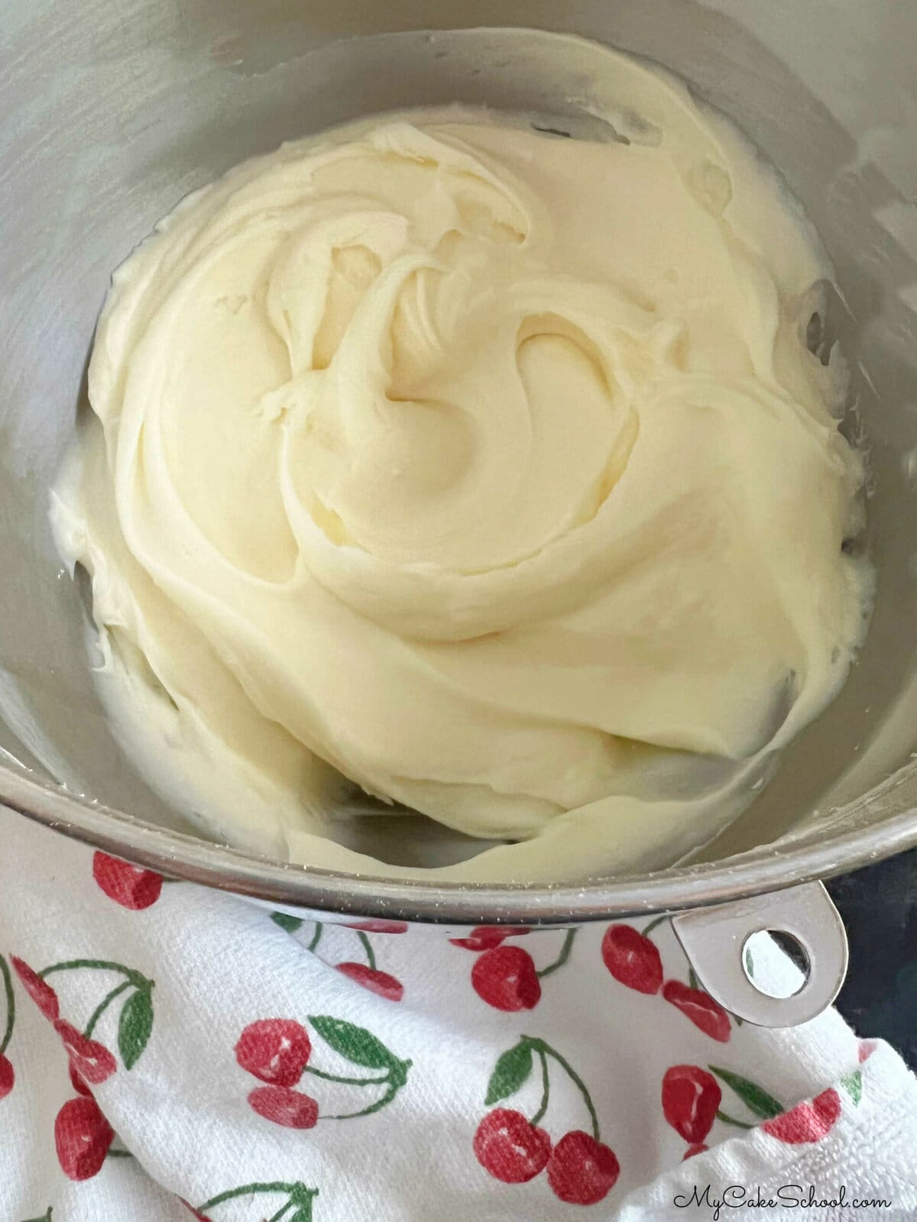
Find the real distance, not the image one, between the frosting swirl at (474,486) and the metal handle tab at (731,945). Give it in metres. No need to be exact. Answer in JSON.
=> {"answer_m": 0.15}
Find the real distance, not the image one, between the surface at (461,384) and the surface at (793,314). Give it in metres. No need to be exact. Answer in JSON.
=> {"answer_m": 0.09}
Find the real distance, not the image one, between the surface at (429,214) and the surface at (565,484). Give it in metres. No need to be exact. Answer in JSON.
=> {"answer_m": 0.09}
